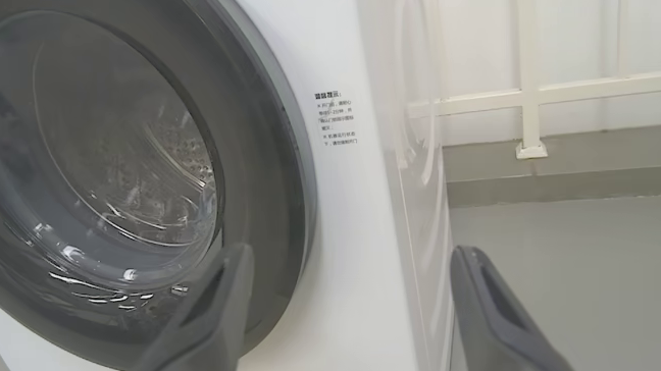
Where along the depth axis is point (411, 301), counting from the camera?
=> 46.8 centimetres
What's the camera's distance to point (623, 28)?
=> 101.6 centimetres
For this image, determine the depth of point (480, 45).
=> 109.8 centimetres
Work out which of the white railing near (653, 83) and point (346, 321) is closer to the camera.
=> point (346, 321)
